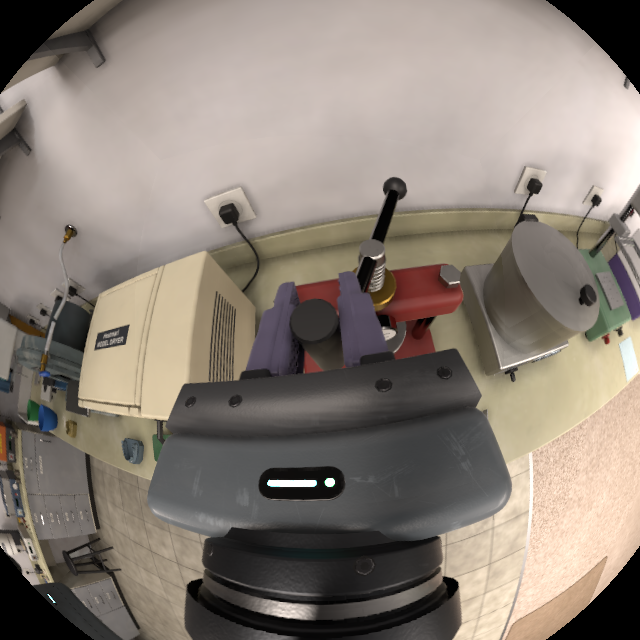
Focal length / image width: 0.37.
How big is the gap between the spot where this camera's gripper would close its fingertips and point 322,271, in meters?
0.377

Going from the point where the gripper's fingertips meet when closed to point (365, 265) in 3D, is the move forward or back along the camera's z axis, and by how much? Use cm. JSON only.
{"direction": "forward", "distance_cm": 2.7}

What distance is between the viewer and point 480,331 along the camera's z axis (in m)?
0.366

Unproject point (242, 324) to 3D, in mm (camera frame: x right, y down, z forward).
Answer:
(-143, 8, 419)

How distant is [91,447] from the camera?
1.411 ft

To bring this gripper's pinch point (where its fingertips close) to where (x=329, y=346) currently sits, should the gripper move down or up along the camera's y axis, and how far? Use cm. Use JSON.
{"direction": "down", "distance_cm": 2.8}

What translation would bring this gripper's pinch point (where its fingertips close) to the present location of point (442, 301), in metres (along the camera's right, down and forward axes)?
(0.134, -0.004, 0.081)

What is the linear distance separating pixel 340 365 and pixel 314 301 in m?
0.058

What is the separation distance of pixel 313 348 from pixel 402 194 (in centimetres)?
20.5

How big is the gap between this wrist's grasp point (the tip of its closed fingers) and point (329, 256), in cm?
40.2

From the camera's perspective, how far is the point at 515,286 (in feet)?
0.830

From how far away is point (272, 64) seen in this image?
0.180m

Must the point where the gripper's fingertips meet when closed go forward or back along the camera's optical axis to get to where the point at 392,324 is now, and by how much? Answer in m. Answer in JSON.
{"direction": "forward", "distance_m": 0.084}

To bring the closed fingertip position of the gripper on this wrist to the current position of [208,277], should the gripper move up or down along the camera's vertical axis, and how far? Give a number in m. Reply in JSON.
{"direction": "up", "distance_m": 0.047}

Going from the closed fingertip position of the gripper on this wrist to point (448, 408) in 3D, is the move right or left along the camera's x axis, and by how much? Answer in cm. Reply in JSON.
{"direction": "right", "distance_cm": 3.2}

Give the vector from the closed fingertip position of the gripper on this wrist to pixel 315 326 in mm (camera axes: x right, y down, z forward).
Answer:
(-2, 19, -52)

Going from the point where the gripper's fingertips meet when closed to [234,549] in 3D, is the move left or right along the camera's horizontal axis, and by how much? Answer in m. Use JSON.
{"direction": "left", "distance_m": 0.016}

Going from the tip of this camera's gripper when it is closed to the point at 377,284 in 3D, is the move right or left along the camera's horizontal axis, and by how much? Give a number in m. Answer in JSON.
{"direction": "right", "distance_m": 0.054}

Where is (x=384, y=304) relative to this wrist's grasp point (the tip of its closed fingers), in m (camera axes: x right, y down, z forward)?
(0.064, 0.000, 0.076)

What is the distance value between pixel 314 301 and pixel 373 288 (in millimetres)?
130
